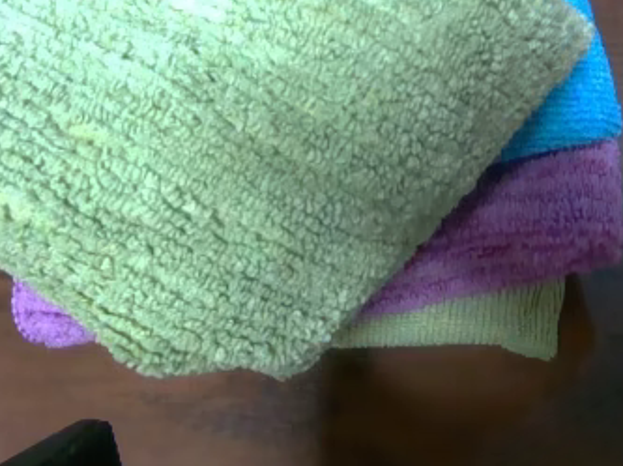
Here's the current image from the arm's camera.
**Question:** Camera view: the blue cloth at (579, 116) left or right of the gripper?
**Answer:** Right, no doubt.

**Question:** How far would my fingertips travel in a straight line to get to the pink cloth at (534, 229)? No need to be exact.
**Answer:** The pink cloth at (534, 229) is 8 cm away.

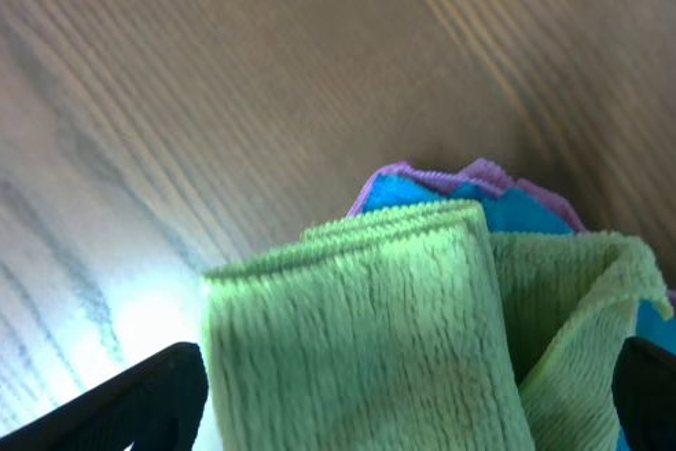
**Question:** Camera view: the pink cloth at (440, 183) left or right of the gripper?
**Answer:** Right, no doubt.

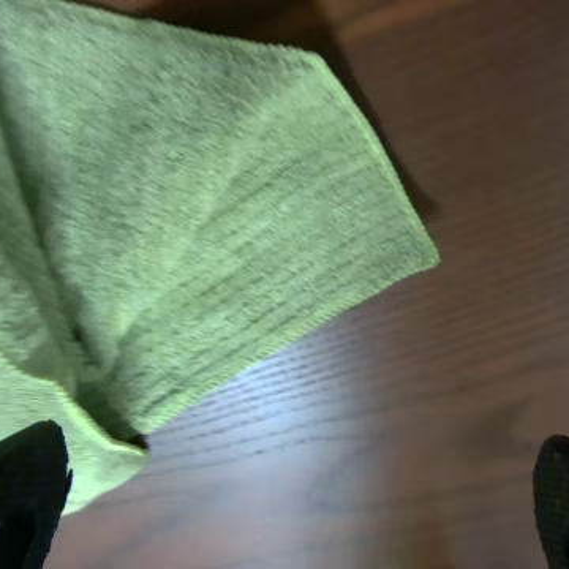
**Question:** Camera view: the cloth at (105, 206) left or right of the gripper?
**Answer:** Left, no doubt.

